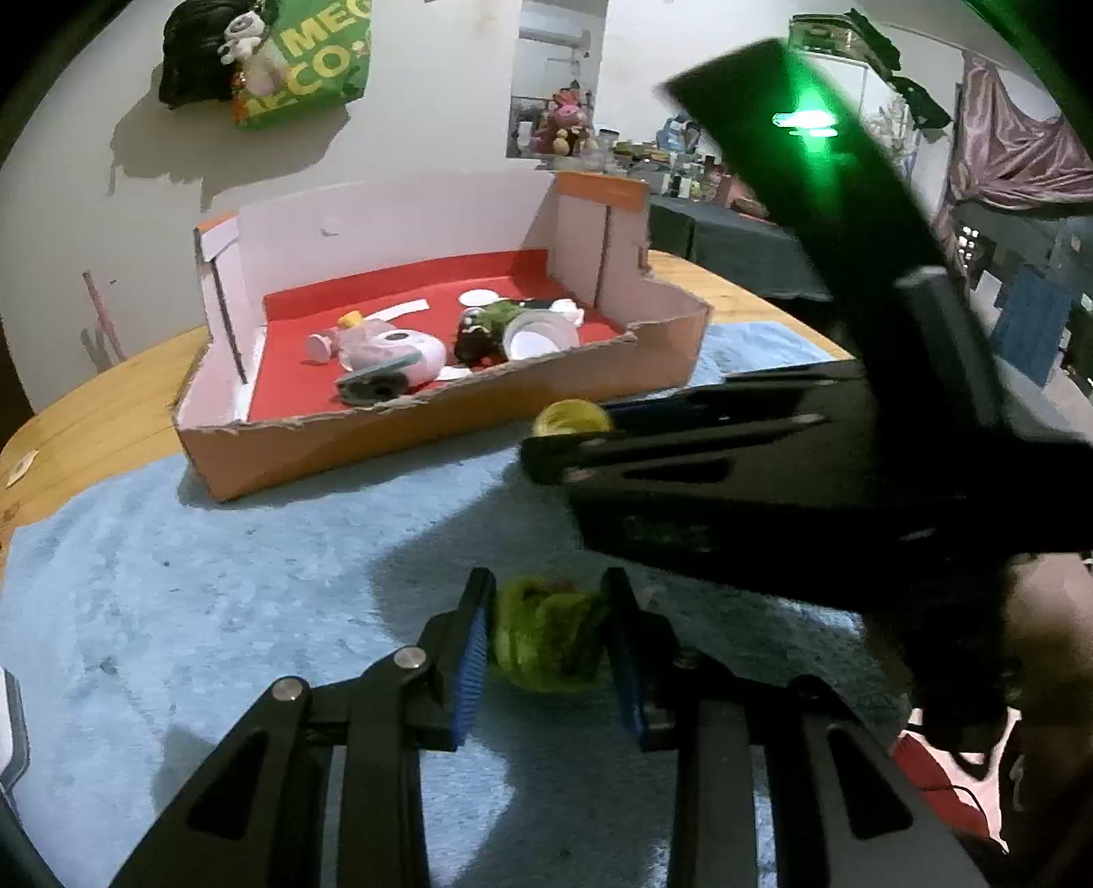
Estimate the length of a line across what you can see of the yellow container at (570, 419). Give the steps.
True size ≈ 3.0 cm
Edge pixels: (534, 419), (607, 414)
Size in pixels = √((607 - 534)² + (419 - 414)²) = 73 px
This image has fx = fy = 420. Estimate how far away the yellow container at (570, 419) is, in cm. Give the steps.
Distance from the camera = focal length × true size / size in pixels = 420 × 3.0 / 73 = 17.3 cm
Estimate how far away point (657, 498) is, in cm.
6.7
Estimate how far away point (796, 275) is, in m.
0.896
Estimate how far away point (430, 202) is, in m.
0.275
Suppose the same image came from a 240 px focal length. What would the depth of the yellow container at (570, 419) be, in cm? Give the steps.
Distance from the camera = focal length × true size / size in pixels = 240 × 3.0 / 73 = 9.9 cm
